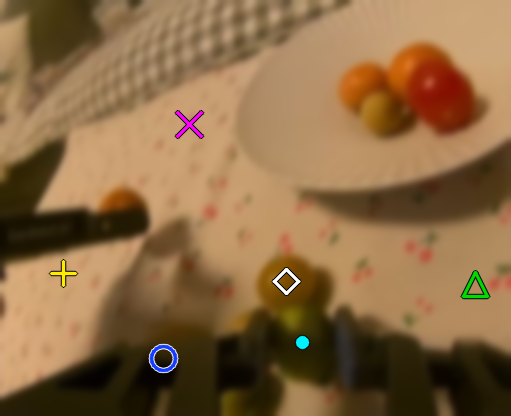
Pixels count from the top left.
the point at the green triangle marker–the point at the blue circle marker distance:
0.133 m
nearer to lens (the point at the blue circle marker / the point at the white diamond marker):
The point at the blue circle marker
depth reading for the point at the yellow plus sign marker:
0.366 m
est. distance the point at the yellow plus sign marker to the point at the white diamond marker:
0.286 m
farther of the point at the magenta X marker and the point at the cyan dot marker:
The point at the magenta X marker
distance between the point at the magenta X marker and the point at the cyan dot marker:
0.315 m
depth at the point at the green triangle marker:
0.148 m
